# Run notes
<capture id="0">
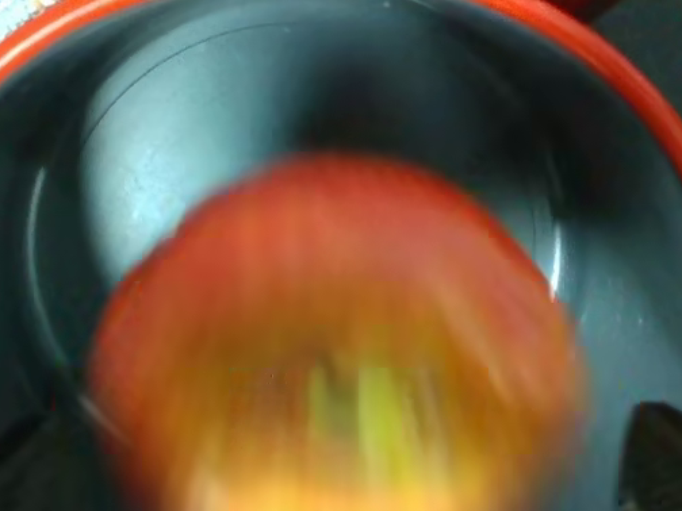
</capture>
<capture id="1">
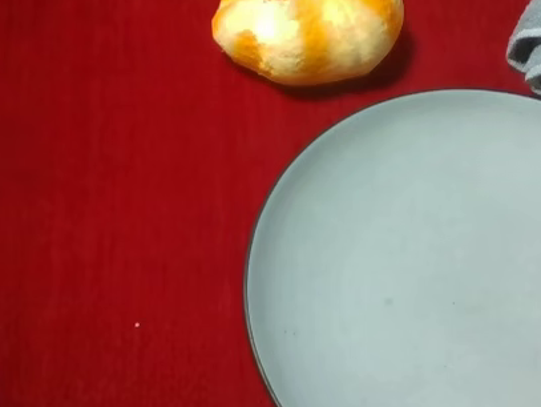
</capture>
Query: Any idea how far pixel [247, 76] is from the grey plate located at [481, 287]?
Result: About 0.174 meters.
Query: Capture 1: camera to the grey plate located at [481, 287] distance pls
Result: About 0.377 meters.
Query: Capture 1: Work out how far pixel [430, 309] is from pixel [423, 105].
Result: About 0.109 meters.
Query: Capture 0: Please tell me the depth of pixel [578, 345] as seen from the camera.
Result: About 0.195 meters.
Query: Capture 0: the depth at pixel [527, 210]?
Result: About 0.195 meters.
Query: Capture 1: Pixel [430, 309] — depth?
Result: About 0.372 meters.
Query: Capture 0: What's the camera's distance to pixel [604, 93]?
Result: About 0.131 meters.
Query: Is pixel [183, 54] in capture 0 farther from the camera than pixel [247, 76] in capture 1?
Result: No.
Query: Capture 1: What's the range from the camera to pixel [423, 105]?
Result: About 0.415 meters.
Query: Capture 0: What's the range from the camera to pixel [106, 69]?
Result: About 0.168 meters.
